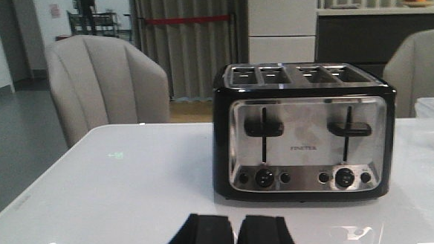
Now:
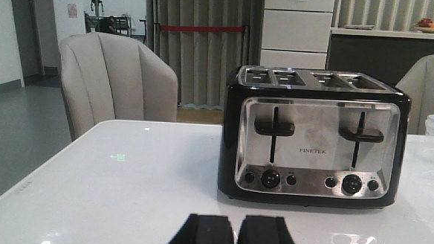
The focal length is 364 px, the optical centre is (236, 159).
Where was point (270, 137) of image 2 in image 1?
[260, 138]
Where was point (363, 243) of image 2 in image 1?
[360, 234]
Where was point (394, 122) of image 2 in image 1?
[381, 114]
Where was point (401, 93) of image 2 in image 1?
[386, 84]
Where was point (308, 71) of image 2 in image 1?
[294, 66]
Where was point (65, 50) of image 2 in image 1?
[51, 57]
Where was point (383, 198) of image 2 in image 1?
[376, 189]
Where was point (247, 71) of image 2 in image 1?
[233, 70]
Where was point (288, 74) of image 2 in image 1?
[275, 70]
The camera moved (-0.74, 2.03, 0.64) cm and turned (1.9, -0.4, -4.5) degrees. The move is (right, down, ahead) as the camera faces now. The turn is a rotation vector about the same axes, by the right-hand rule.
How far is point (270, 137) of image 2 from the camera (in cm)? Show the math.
Match in image 1: (260, 138)
Lens distortion: small
Corrected for the turn = (260, 138) rotated by (-1.9, 0.4, 4.5) degrees = (264, 152)
Parallax in y = 152 - 137 = 15 px
Pixels from centre = 152 - 159 = -7 px
Depth = (focal length · move down - pixels from centre · move ahead) / parallax = (364 · 2.03 - (-7) · 0.64) / 15 = (738.92 - (-4.48)) / 15 = 743.4 / 15 = 49.6 cm
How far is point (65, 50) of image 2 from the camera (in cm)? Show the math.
Match in image 1: (51, 57)
Lens distortion: small
Corrected for the turn = (51, 57) rotated by (-1.9, 0.4, 4.5) degrees = (64, 56)
Parallax in y = 56 - 50 = 6 px, too small to triangulate
Depth by eye ≈ 136.0 cm
